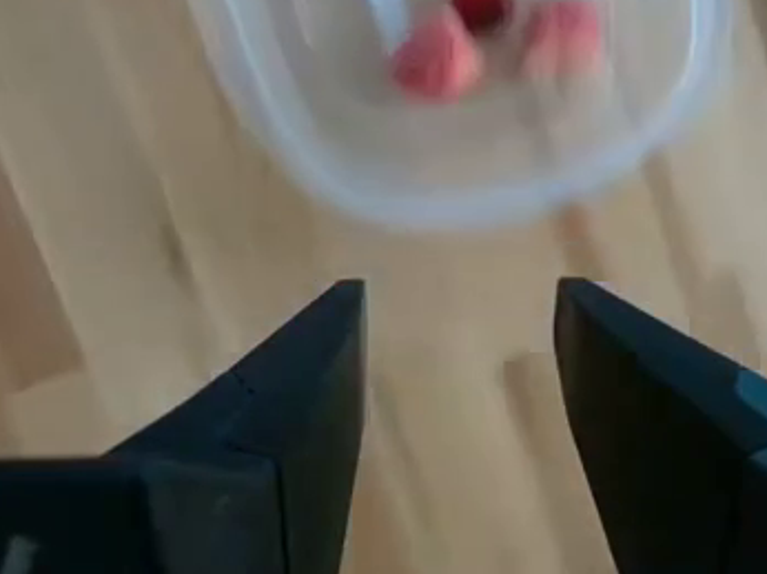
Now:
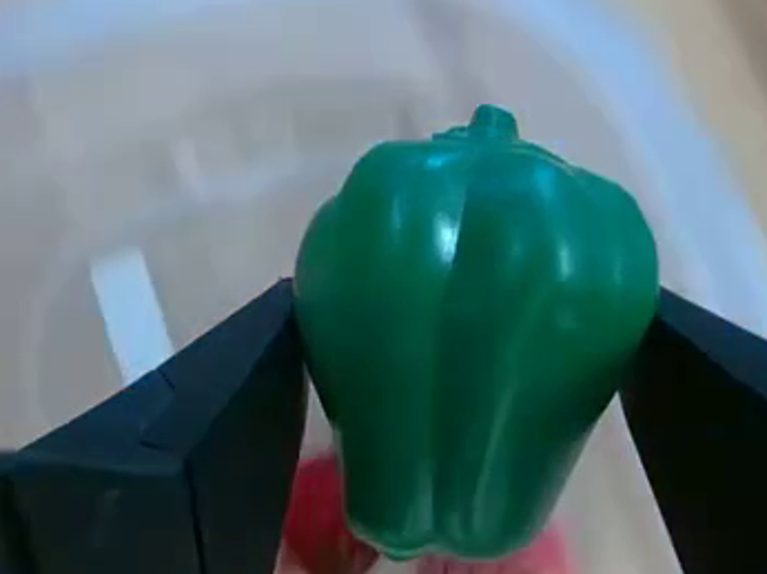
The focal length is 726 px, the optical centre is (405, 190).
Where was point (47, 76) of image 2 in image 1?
out of view
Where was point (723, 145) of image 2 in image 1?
out of view
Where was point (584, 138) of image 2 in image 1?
out of view
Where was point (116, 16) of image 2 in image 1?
out of view
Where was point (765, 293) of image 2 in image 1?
out of view
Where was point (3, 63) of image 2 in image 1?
out of view
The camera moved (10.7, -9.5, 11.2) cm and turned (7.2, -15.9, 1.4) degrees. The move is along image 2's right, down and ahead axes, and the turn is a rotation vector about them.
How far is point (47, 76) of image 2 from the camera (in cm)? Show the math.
In image 1: out of view, so can't triangulate
Depth by eye ≈ 15.9 cm
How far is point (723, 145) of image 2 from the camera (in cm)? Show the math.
In image 1: out of view, so can't triangulate
Depth by eye ≈ 15.4 cm
